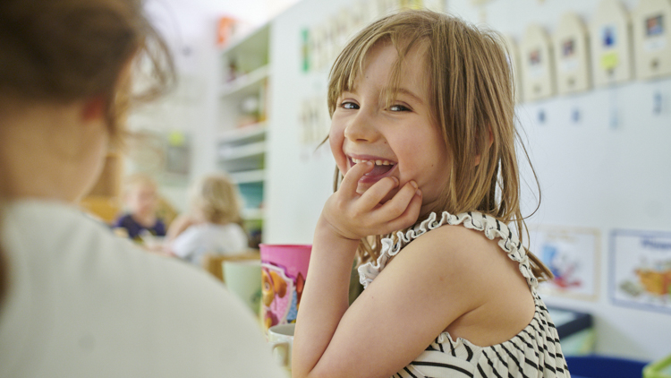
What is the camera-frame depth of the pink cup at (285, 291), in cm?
62.6
